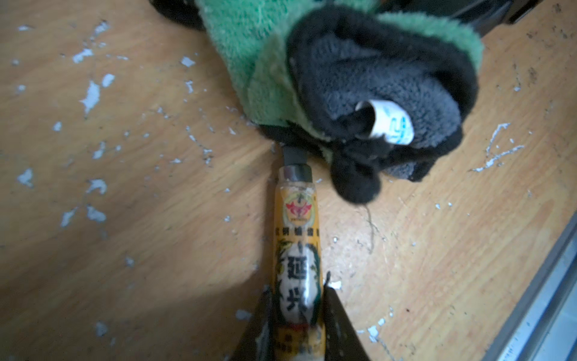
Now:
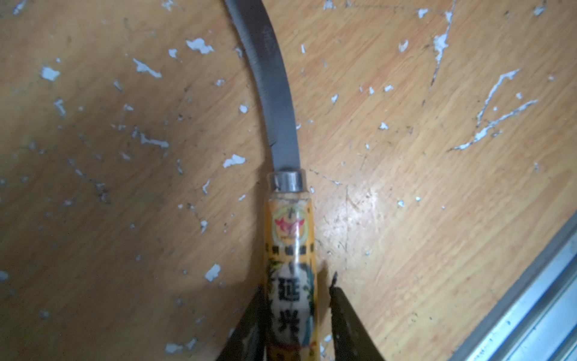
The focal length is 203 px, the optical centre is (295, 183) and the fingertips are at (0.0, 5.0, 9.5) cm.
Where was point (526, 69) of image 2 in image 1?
[514, 123]
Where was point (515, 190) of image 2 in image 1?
[517, 209]
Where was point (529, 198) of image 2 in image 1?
[528, 217]
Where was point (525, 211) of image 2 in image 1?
[527, 227]
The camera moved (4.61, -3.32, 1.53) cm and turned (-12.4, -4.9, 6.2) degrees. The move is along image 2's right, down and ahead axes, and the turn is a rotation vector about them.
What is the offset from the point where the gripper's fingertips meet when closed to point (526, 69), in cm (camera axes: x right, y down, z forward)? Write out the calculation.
In image 1: (514, 123)
Lens distortion: small
Corrected for the turn = (514, 123) rotated by (12.4, 4.9, -6.2) degrees = (573, 29)
Disparity in x = 573 - 526 = 47 px
Pixels from centre = 573 - 295 = 278 px
Depth = (focal length × move right - pixels from centre × move ahead) / disparity = (203 × 4.61 - 278 × 1.53) / 47 = (935.83 - 425.34) / 47 = 510.49 / 47 = 10.9 cm
Right of the camera ≈ 12.4 cm
Down from the camera ≈ -5.8 cm
From the fingertips = (right, down, depth) - fingertips = (12.4, -5.8, 10.9) - (0.0, 5.0, 9.5) = (12.4, -10.8, 1.4) cm
Between the fingers? no
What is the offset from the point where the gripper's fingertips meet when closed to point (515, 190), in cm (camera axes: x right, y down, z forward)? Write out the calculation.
In image 1: (517, 209)
Lens distortion: small
Corrected for the turn = (517, 209) rotated by (12.4, 4.9, -6.2) degrees = (561, 137)
Disparity in y = 137 - 190 = -53 px
Pixels from centre = 137 - 183 = -46 px
Depth = (focal length × move down - pixels from centre × move ahead) / disparity = (203 × (-3.32) - (-46) × 1.53) / (-53) = (-673.96 - (-70.38)) / (-53) = -603.58 / (-53) = 11.4 cm
Right of the camera = (x - centre x) × depth / focal length = (515 - 295) × 11.4 / 203 = 12.4 cm
Down from the camera = (y - centre y) × depth / focal length = (190 - 183) × 11.4 / 203 = 0.4 cm
From the fingertips = (right, down, depth) - fingertips = (12.4, 0.4, 11.4) - (0.0, 5.0, 9.5) = (12.4, -4.6, 1.9) cm
Between the fingers? no
